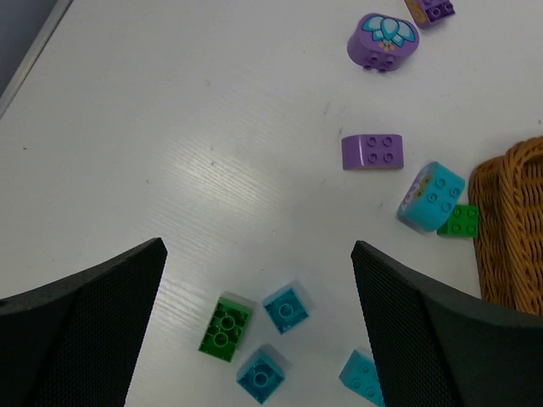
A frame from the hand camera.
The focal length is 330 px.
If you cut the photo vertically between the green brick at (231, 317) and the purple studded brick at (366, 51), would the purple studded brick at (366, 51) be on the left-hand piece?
No
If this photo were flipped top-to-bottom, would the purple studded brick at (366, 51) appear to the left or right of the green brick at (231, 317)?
Right
